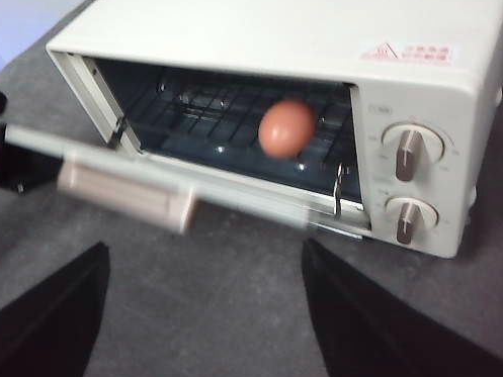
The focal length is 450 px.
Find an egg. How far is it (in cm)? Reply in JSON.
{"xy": [287, 126], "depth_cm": 36.4}
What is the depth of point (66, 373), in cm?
9.4
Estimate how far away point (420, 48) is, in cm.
27.6
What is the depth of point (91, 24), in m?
0.427
